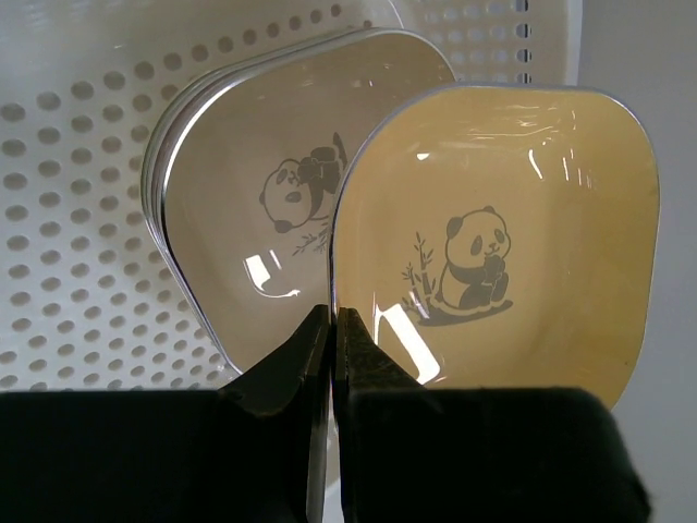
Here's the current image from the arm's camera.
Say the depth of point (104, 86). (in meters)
It's about 0.159 metres away.

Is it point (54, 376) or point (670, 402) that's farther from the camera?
Probably point (670, 402).

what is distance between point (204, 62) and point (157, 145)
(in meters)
Just about 0.040 metres.

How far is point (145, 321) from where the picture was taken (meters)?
Depth: 0.209 metres.

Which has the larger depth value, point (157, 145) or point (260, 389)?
It's point (157, 145).

